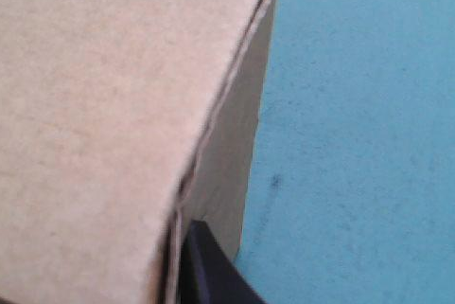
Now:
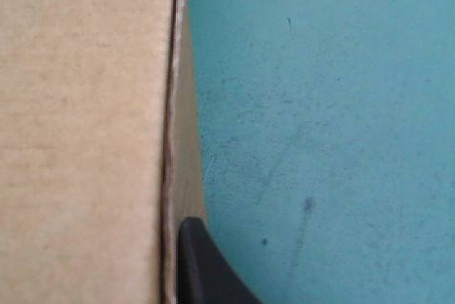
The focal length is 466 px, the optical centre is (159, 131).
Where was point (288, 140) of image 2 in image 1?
[259, 117]
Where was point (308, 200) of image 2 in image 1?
[276, 176]
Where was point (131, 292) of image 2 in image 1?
moved
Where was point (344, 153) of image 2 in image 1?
[317, 133]
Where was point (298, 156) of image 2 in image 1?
[268, 133]
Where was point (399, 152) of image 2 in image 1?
[374, 134]
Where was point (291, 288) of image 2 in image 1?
[252, 268]
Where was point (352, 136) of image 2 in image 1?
[325, 117]
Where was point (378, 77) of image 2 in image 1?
[354, 63]
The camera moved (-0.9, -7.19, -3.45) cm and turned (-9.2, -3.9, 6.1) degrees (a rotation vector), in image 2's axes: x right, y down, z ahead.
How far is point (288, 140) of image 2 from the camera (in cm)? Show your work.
In image 1: (259, 117)
Lens distortion: small
Without the rotation = (259, 117) rotated by (9.2, 3.9, -6.1) degrees = (289, 27)
Disparity in y = 27 - 140 = -113 px
Pixels from centre = 27 - 131 = -104 px
Depth = (focal length * move down - pixels from centre * move ahead) / disparity = (466 * (-7.19) - (-104) * (-3.45)) / (-113) = (-3350.54 - 358.8) / (-113) = -3709.34 / (-113) = 32.8 cm
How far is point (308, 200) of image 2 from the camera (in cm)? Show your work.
In image 1: (276, 176)
Lens distortion: small
Without the rotation = (276, 176) rotated by (9.2, 3.9, -6.1) degrees = (311, 87)
Disparity in y = 87 - 200 = -113 px
Pixels from centre = 87 - 131 = -44 px
Depth = (focal length * move down - pixels from centre * move ahead) / disparity = (466 * (-7.19) - (-44) * (-3.45)) / (-113) = (-3350.54 - 151.8) / (-113) = -3502.34 / (-113) = 31.0 cm
